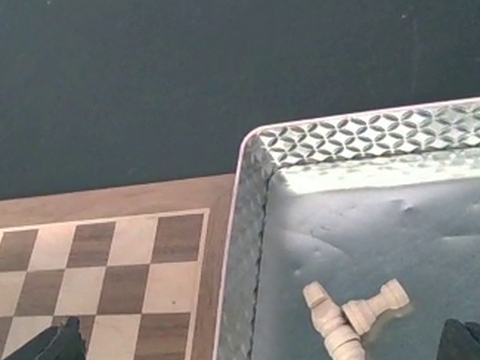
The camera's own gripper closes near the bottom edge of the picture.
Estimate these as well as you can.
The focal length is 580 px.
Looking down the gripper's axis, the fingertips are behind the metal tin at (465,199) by 196 mm.
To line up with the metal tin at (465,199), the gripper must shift right.
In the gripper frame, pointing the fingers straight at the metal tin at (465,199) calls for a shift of 111 mm right and 83 mm down.
